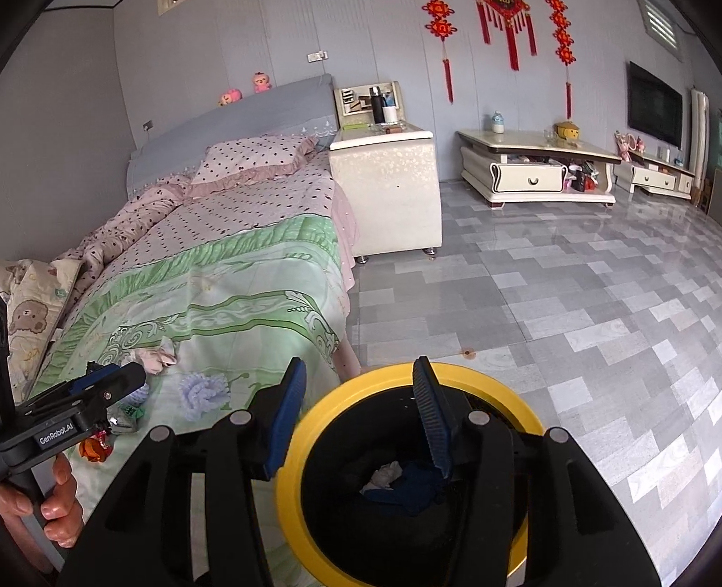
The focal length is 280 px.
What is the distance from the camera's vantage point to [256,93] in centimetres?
170.0

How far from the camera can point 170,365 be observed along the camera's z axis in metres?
0.41

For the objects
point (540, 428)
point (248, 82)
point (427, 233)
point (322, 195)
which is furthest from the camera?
point (248, 82)

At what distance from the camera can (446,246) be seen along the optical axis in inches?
56.34

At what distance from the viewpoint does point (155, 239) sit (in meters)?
1.07

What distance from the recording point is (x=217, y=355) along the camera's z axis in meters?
0.41

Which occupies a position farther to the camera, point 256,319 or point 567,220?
point 567,220

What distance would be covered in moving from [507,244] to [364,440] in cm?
136.1

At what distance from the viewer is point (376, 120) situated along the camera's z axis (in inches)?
62.79

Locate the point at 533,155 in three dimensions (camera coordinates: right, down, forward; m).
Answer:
(1.164, -0.926, 1.477)

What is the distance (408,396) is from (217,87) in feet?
8.54

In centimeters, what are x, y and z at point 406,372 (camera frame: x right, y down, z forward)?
(5.3, 9.1, 31.4)

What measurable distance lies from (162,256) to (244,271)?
57.5cm

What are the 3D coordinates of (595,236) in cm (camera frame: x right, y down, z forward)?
(147.7, -35.2, 129.5)

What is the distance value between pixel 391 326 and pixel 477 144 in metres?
1.50

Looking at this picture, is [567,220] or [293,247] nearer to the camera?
[293,247]

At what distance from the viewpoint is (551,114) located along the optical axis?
5.678ft

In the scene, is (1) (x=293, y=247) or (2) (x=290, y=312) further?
(1) (x=293, y=247)

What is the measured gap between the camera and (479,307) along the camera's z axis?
3.418 ft

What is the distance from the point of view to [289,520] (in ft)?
0.63

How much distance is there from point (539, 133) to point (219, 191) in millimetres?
2610

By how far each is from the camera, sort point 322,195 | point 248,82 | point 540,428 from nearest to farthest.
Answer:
1. point 540,428
2. point 322,195
3. point 248,82

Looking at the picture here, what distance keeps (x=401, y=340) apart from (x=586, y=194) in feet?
6.37
